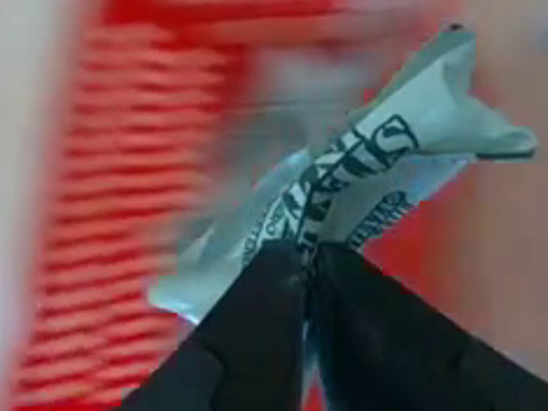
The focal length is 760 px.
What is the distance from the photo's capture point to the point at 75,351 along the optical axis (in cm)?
23.1

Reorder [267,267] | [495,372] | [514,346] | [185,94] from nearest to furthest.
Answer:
[495,372], [267,267], [514,346], [185,94]

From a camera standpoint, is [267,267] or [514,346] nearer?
[267,267]

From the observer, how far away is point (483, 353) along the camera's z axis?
7.3 centimetres

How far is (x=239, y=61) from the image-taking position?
0.25m

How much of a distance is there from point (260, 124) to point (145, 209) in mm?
46

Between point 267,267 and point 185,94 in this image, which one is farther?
point 185,94

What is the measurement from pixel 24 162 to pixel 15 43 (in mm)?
58

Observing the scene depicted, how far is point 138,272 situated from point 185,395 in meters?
0.18

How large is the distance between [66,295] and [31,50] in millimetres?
139

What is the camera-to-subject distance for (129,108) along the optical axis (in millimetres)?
238

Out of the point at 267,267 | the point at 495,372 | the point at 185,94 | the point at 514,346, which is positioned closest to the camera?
the point at 495,372

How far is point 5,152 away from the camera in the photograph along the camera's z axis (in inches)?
12.53

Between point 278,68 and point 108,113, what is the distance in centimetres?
5.5

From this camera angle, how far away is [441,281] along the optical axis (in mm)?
209

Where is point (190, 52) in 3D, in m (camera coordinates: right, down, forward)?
(-0.029, -0.052, 0.252)

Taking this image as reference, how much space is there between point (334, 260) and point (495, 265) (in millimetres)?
114

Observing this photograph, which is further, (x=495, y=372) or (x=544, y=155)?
(x=544, y=155)

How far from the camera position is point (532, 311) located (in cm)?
19.5

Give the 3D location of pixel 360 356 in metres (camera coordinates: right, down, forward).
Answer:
(0.009, 0.015, 0.079)

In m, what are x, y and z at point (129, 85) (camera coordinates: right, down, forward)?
(-0.046, -0.039, 0.238)

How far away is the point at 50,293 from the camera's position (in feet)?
0.73

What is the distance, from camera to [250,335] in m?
0.08
